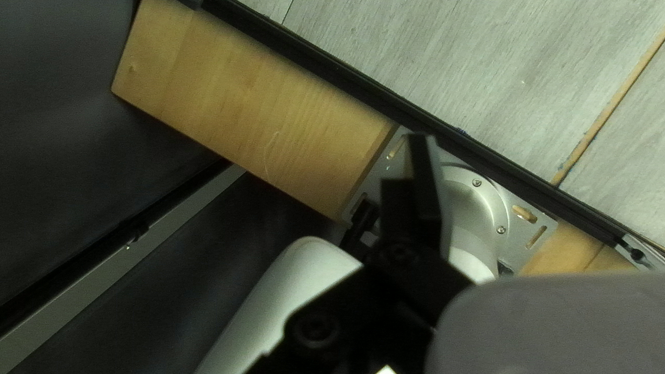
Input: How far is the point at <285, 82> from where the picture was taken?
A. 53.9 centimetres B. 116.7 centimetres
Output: A. 53.9 centimetres
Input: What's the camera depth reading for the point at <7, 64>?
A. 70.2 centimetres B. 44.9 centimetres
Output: B. 44.9 centimetres
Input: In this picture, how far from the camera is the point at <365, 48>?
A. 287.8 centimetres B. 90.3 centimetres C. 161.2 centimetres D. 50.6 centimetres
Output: D. 50.6 centimetres
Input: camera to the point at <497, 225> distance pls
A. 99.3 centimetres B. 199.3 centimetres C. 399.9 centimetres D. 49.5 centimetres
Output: D. 49.5 centimetres
